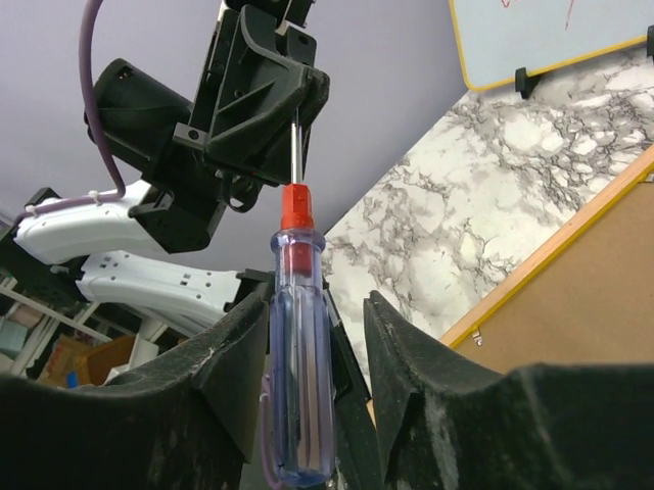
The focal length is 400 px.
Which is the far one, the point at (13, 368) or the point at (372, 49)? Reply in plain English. Looks like the point at (13, 368).
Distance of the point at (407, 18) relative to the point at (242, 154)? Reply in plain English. My estimate is 57.6 centimetres.
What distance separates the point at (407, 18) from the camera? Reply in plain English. It's roughly 65.5 centimetres from the lens.
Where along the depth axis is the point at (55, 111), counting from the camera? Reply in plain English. I'd say 58.3 centimetres.
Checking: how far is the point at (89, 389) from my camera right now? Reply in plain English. About 4.0 centimetres.
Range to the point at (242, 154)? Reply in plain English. Roughly 21.5 centimetres from the viewpoint.
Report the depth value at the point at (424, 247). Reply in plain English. Looks like 53.3 centimetres.
